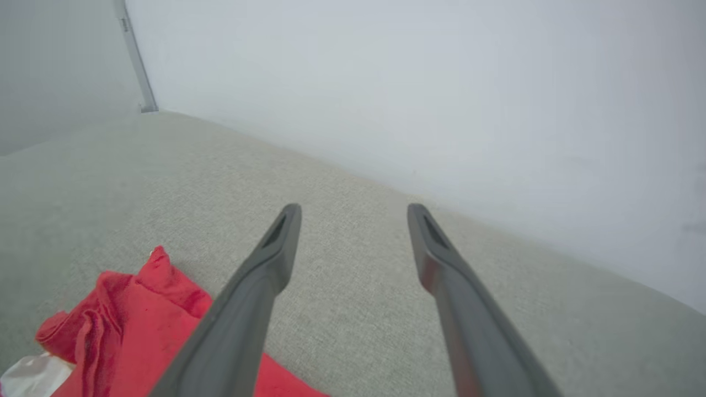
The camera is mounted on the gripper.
Q1. Which has the larger distance to the camera, the surface at (60, 143) or the surface at (237, 302)?
A1. The surface at (60, 143).

Q2. The surface at (506, 90) is how far from the camera (cm)? Roughly is fine.
A2. 45 centimeters.

Q3. Give me the direct distance from the surface at (503, 210) to the surface at (456, 176). Report lengths in cm. Roughly is fine.
A3. 12 centimeters.

